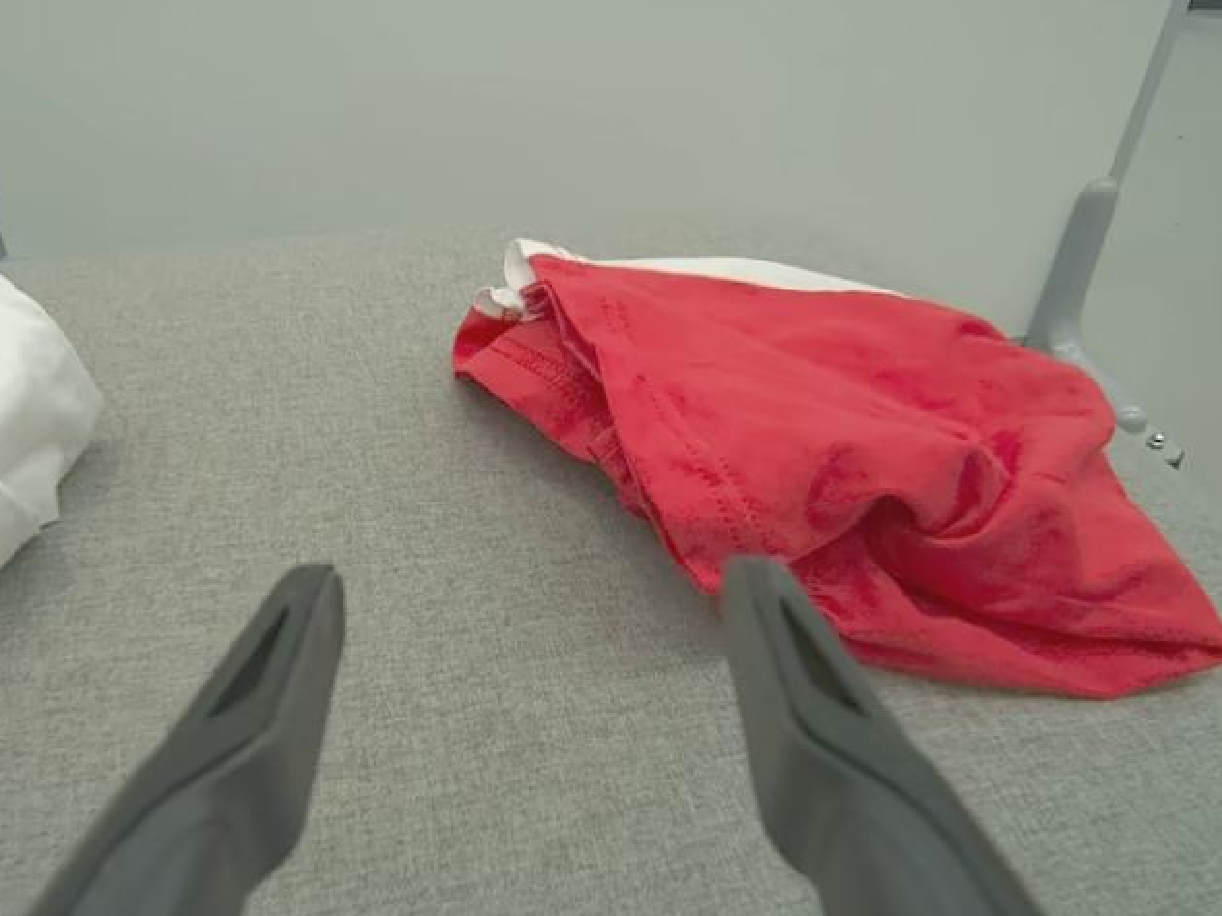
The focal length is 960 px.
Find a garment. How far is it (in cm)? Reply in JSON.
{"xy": [812, 417], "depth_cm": 21.1}
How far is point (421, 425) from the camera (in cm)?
29.7
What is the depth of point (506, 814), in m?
0.195
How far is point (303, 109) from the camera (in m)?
0.703
